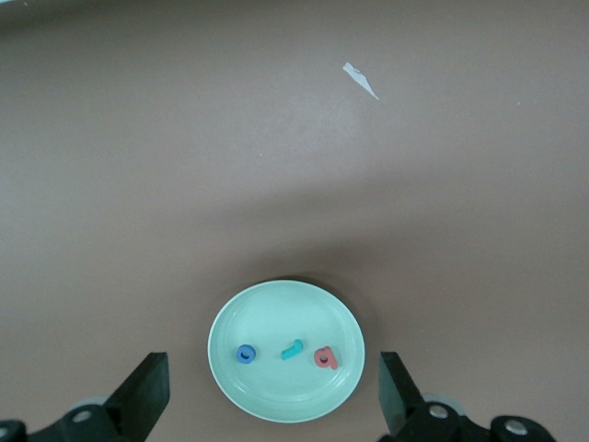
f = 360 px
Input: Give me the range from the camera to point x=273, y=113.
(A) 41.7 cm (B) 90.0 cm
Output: A
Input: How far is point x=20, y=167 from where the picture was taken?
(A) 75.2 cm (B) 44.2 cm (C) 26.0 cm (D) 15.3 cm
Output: B
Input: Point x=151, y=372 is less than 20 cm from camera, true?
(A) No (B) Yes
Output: B
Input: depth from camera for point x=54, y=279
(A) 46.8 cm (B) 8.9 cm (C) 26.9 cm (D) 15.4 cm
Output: A
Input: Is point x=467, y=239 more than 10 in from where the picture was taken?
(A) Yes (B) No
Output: A
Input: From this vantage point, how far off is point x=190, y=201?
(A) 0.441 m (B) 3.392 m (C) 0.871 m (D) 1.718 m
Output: A
